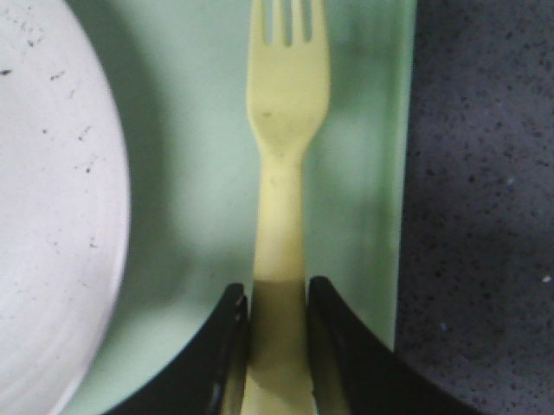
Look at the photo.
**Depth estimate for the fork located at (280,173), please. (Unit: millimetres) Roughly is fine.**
115 millimetres

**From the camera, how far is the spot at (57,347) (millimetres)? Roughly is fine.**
141 millimetres

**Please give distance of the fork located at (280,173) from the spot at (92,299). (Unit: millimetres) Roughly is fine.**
74 millimetres

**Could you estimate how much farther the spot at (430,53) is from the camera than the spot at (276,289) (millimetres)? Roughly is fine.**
41 millimetres

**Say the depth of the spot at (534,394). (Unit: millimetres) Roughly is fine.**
148 millimetres

